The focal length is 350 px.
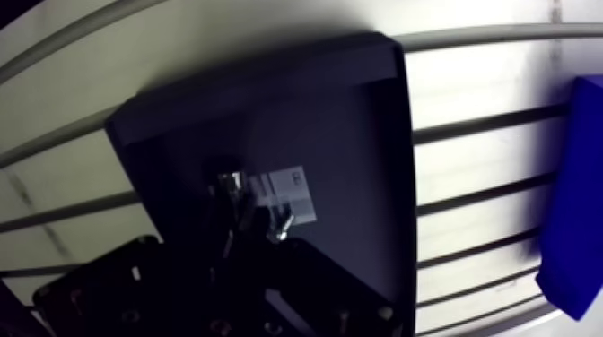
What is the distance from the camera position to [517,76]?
0.152 metres

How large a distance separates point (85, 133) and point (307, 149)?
4.85 inches

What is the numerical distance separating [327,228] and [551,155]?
0.154 m

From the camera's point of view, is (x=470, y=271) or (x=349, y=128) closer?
(x=349, y=128)

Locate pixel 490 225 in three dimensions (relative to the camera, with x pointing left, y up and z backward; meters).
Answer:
(-0.131, -0.032, -0.207)

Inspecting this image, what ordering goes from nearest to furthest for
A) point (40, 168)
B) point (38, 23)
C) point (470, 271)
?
point (38, 23), point (40, 168), point (470, 271)

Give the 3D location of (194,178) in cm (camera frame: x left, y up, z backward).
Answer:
(5.3, 0.0, -17.2)

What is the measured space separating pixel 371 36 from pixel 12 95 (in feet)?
0.653

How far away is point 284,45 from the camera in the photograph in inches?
5.69

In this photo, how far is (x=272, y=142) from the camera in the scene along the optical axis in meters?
0.163

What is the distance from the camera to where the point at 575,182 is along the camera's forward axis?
16.7cm

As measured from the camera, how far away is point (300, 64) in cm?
12.1

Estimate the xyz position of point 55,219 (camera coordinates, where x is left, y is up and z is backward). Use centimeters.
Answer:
(17.0, -2.9, -19.6)

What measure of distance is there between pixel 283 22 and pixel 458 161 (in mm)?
120

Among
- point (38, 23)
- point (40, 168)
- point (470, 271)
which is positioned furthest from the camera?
point (470, 271)

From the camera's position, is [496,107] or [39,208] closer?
[496,107]

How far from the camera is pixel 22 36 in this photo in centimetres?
12.9

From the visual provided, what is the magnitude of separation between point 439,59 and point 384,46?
4.8cm

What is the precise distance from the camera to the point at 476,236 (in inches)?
8.31

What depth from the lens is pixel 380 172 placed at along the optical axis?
174 mm

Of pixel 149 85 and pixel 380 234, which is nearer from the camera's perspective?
pixel 149 85

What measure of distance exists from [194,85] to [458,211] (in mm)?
169

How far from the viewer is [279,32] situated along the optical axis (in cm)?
14.2
